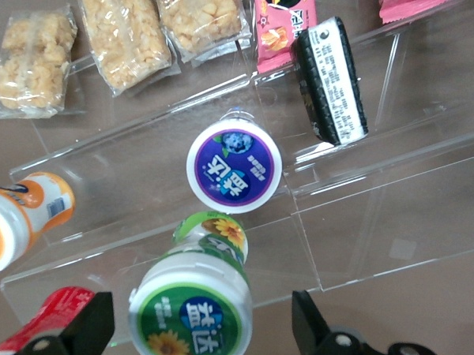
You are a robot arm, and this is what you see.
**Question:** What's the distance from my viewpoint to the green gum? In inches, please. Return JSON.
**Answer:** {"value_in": 5.1}

